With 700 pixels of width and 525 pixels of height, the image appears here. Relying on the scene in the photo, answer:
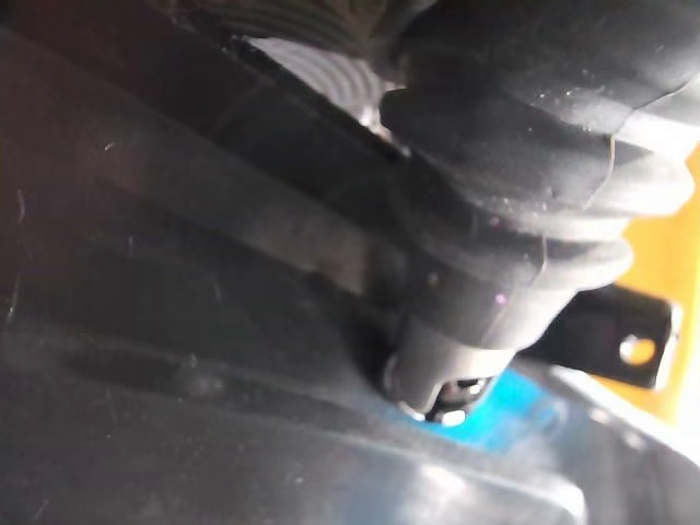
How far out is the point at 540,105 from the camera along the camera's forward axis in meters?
0.050

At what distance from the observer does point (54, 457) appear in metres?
0.076

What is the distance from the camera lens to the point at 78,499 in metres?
0.077

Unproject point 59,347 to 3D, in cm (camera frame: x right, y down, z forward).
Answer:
(-7.1, 1.8, 7.9)

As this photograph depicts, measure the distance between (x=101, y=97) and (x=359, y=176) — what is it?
6.5 cm

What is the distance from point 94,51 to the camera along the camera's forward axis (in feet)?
0.252

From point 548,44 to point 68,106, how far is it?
100 mm

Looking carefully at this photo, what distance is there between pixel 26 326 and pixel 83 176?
37 millimetres

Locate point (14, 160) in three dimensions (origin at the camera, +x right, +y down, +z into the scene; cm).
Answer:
(-7.8, -2.5, 7.4)

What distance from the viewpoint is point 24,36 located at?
0.073m

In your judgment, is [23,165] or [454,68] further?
[23,165]

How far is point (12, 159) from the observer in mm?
74

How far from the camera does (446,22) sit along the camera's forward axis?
5.1cm

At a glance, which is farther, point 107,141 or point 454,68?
point 107,141

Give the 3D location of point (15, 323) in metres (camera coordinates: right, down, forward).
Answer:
(-0.079, 0.012, 0.076)

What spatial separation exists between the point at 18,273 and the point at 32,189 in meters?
0.022

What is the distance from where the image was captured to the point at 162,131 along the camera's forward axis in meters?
0.084

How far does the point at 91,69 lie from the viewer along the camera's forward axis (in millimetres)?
78

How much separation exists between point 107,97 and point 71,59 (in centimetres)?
1.1

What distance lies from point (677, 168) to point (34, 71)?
0.131 meters

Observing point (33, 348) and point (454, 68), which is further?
point (33, 348)
